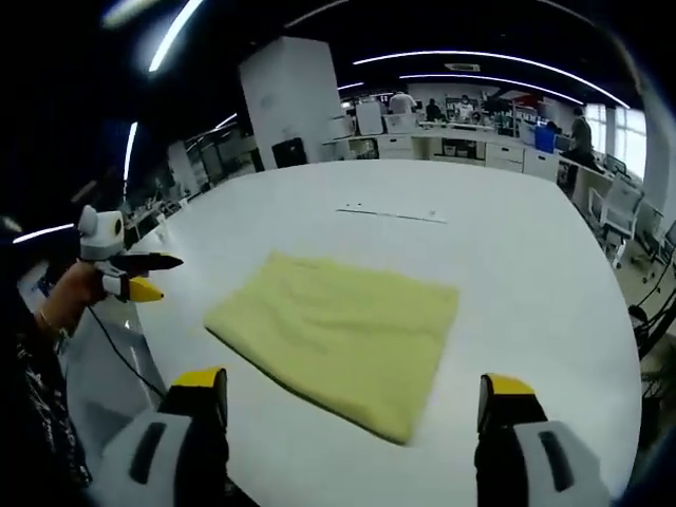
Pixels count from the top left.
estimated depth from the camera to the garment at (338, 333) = 282 mm.
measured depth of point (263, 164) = 2968 mm.
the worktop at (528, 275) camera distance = 289 mm.
